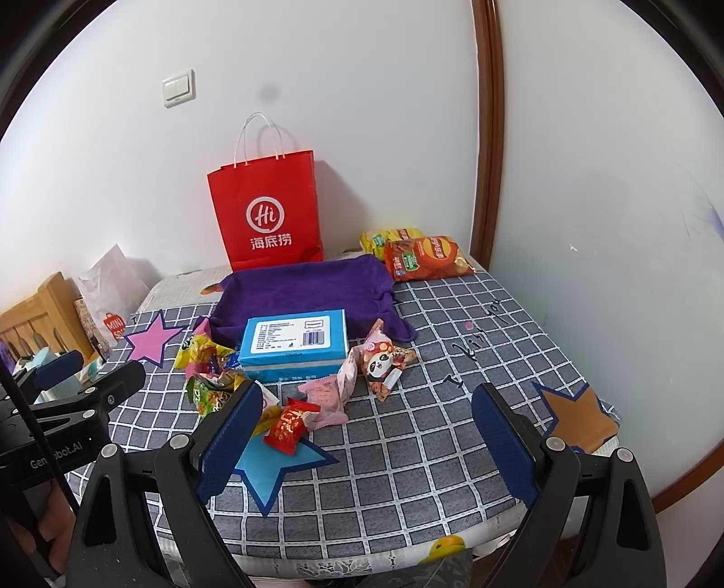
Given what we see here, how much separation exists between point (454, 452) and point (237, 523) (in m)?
0.266

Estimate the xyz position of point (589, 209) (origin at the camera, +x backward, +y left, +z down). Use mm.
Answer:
(-395, -440, -195)

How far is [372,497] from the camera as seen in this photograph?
25.1cm

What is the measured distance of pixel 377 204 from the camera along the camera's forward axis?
2.323 feet

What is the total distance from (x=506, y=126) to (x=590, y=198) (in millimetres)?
332

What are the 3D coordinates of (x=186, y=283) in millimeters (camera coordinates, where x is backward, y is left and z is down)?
(-634, 488, -65)

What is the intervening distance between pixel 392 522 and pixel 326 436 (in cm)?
13.4

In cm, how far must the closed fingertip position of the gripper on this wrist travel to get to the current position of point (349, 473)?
21.2

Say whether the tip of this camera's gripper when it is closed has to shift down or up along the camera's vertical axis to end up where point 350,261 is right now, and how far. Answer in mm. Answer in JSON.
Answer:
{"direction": "up", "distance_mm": 139}

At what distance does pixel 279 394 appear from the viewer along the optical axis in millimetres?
368

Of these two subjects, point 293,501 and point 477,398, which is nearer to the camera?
point 477,398

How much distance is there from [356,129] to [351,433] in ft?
2.117

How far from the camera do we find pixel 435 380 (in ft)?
1.265

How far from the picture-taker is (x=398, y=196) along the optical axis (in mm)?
705

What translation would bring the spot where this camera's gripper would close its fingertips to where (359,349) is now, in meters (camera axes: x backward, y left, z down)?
(-0.262, 0.012, 0.023)

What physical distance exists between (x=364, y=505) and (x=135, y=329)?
0.600m

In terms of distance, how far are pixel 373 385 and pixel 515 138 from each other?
68.7 centimetres

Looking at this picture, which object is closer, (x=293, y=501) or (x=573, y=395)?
(x=293, y=501)

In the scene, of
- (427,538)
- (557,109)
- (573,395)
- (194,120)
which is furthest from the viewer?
(194,120)

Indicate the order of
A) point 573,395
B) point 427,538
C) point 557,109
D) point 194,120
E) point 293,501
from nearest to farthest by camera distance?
point 427,538
point 293,501
point 573,395
point 557,109
point 194,120

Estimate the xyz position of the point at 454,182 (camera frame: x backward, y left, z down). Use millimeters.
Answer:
(-708, -248, -358)

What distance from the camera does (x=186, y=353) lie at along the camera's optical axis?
1.233 feet

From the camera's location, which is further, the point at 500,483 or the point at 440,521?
the point at 500,483

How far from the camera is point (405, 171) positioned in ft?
2.191

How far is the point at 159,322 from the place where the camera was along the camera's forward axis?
0.495 meters

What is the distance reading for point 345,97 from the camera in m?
0.523

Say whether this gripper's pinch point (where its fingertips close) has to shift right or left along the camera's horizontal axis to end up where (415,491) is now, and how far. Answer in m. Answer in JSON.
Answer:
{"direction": "right", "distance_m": 0.052}
